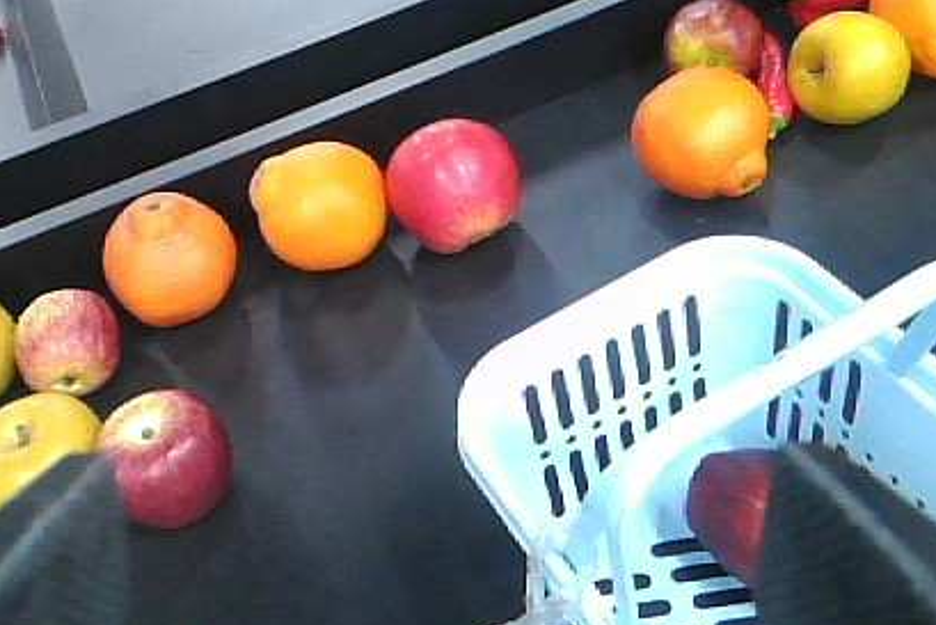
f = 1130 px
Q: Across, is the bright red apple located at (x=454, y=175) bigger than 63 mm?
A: yep
